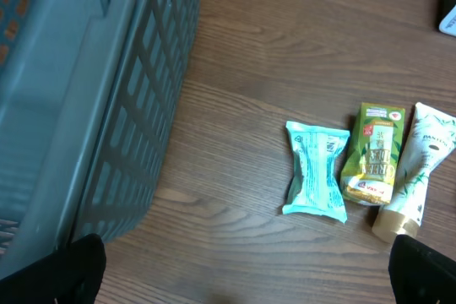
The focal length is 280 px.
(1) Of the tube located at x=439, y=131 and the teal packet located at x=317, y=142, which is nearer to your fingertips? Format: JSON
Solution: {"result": "teal packet"}
